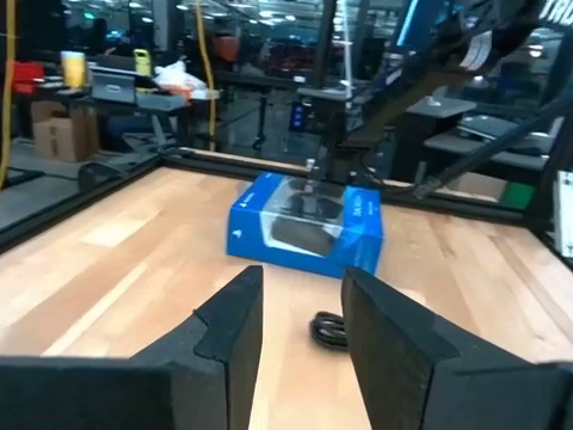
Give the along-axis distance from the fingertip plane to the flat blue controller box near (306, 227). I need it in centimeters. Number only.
33.0

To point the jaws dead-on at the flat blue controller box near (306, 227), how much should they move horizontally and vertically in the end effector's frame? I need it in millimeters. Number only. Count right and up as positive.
36, -110

